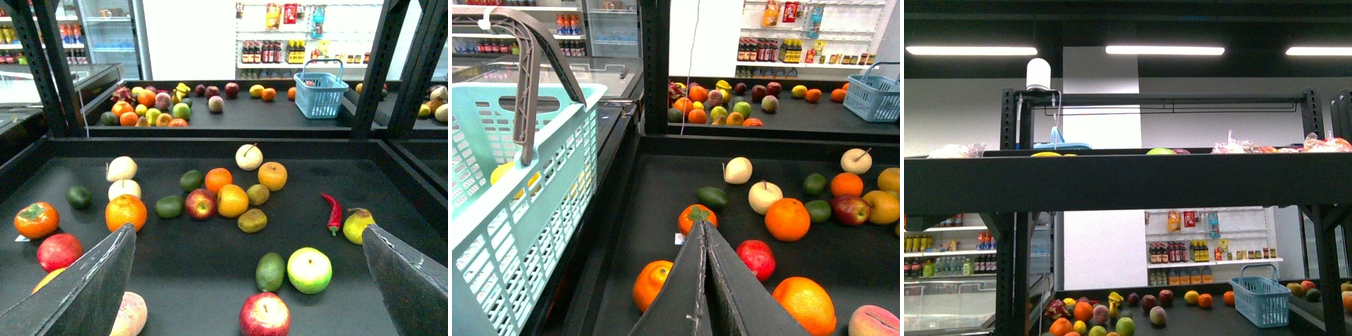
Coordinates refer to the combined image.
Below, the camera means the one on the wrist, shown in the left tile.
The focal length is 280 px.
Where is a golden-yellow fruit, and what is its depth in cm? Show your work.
Position in the image: (232, 200)
Opposite edges: (233, 184), (233, 218)
Apparent size = 218 - 184 = 34 px
Actual size ≈ 8.6 cm
Depth = focal length × actual size / apparent size = 280 × 8.6 / 34 = 70.8 cm
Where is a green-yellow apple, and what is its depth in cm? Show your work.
Position in the image: (309, 269)
Opposite edges: (293, 286), (325, 254)
Apparent size = √((325 - 293)² + (286 - 254)²) = 45 px
Actual size ≈ 8.5 cm
Depth = focal length × actual size / apparent size = 280 × 8.5 / 45 = 52.9 cm
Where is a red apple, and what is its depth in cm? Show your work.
Position in the image: (264, 315)
Opposite edges: (239, 313), (290, 313)
Apparent size = 290 - 239 = 51 px
Actual size ≈ 8.1 cm
Depth = focal length × actual size / apparent size = 280 × 8.1 / 51 = 44.5 cm
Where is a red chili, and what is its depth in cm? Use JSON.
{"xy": [334, 209], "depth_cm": 72.1}
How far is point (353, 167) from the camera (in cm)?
93.1
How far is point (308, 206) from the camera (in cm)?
76.3
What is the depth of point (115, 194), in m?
0.712
